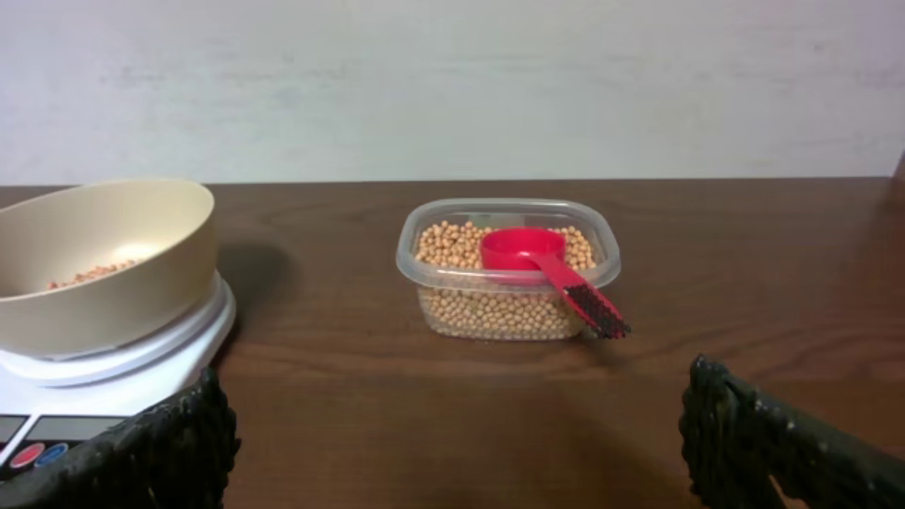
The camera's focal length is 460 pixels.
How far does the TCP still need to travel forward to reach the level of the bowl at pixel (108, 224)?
I'd say 275 millimetres.
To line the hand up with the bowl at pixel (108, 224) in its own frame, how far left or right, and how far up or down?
The in-plane displacement from the gripper axis to the bowl at pixel (108, 224) amounts to 281 millimetres to the left and 63 millimetres down.
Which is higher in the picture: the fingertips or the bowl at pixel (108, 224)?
The bowl at pixel (108, 224) is higher in the picture.
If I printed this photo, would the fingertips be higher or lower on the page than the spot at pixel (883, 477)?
The fingertips are higher in the photo.
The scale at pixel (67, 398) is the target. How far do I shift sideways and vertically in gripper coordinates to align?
The gripper should go 241 millimetres to the left and 131 millimetres down.
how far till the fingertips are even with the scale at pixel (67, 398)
148 millimetres.
